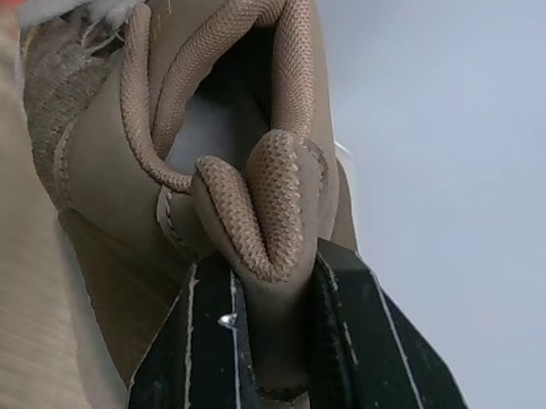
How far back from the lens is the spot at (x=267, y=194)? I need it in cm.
8.0 cm
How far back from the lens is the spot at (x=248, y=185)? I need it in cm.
8.4 cm
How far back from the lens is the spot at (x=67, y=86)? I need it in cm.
12.3 cm
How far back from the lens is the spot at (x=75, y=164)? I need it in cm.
10.2 cm
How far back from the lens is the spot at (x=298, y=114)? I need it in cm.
9.6 cm
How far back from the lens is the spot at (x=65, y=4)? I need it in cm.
12.8 cm
